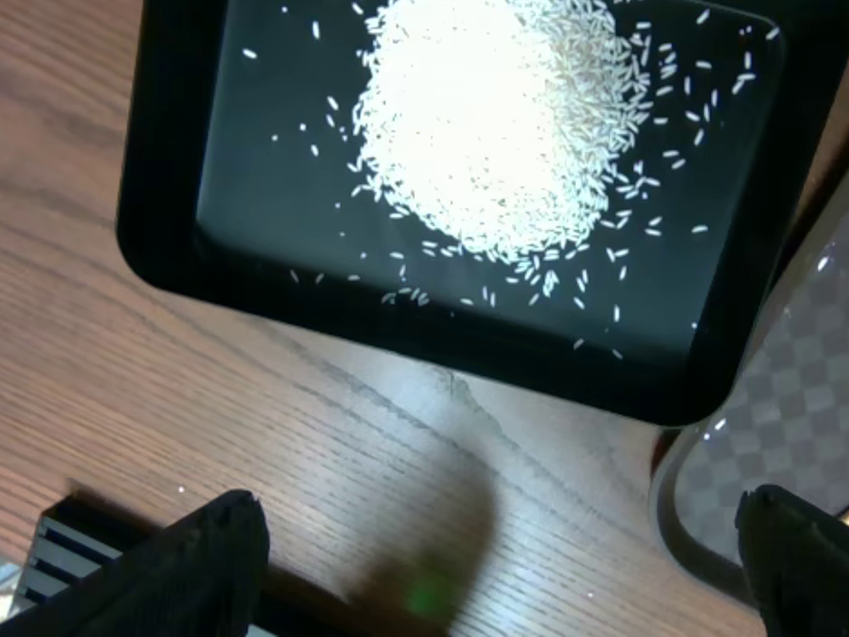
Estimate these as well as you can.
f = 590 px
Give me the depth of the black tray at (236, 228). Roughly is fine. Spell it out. twenty-nine centimetres
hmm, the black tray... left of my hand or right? left
